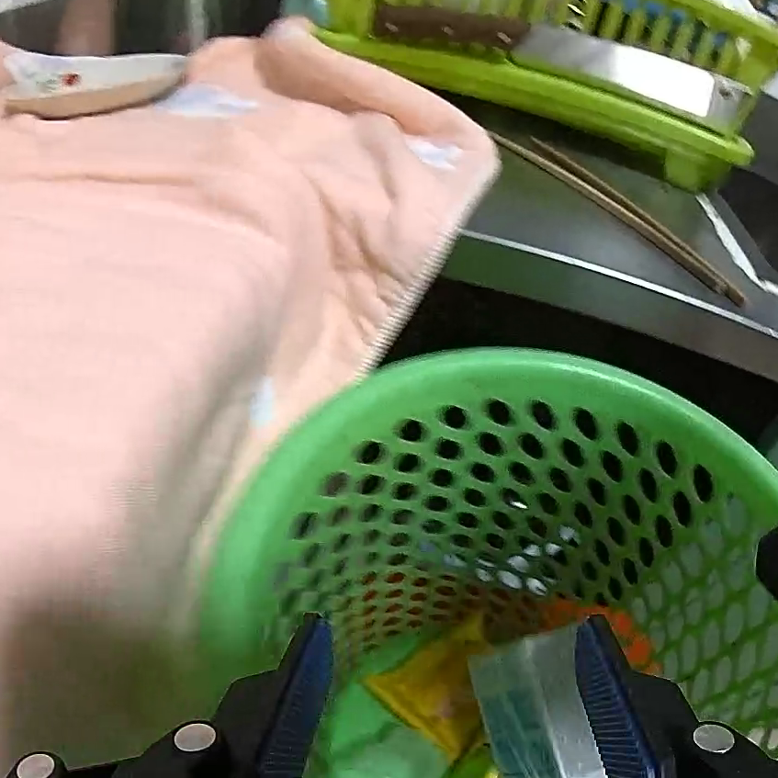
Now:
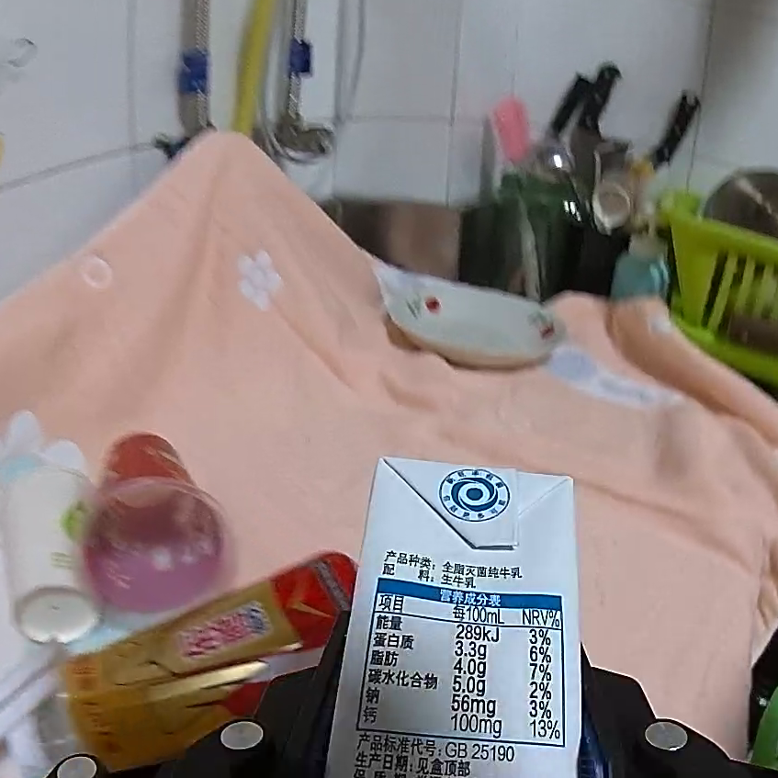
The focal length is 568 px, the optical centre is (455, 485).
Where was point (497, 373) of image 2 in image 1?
[90, 117]
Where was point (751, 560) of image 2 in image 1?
[287, 230]
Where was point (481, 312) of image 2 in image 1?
[120, 74]
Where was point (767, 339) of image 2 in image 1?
[421, 27]
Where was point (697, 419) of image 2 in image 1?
[307, 116]
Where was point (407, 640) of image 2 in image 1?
out of view
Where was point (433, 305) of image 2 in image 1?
[71, 79]
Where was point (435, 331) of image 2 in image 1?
[49, 96]
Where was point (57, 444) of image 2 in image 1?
out of view
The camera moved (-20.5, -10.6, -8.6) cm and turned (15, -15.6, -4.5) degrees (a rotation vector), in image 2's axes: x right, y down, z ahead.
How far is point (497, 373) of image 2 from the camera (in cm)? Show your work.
Same point in image 1: (90, 117)
Lens distortion: too large to triangulate
Estimated depth: about 52.0 cm
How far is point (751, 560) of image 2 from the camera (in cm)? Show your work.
Same point in image 1: (287, 230)
Lens distortion: too large to triangulate
Estimated depth: about 34.8 cm
